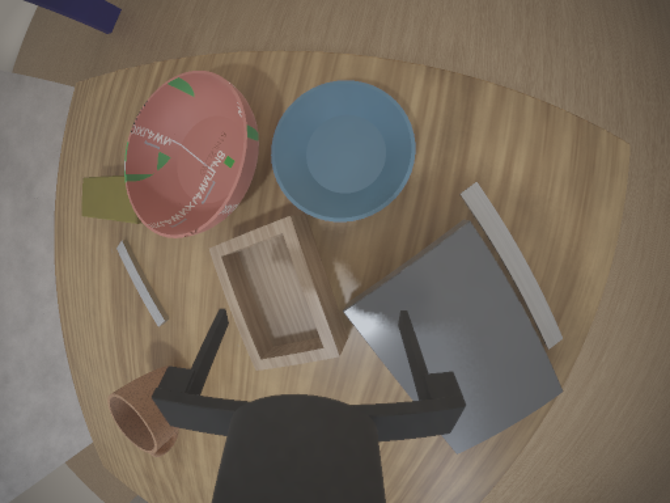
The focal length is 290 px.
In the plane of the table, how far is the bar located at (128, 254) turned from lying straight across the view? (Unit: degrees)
Roughly 54 deg.
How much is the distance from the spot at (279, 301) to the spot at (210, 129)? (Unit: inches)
Roughly 6 inches.
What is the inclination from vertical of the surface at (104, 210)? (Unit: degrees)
Roughly 90 deg.
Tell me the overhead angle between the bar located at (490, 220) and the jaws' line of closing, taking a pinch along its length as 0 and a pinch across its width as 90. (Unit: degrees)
Roughly 53 deg.
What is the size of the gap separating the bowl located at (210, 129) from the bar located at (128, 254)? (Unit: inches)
Roughly 3 inches.
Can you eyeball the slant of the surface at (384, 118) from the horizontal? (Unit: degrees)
Roughly 47 deg.
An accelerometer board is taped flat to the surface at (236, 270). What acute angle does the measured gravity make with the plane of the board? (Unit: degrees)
Roughly 1 deg.
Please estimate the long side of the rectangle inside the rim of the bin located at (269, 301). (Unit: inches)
Roughly 3 inches.
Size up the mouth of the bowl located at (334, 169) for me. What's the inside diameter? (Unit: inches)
Roughly 4 inches.
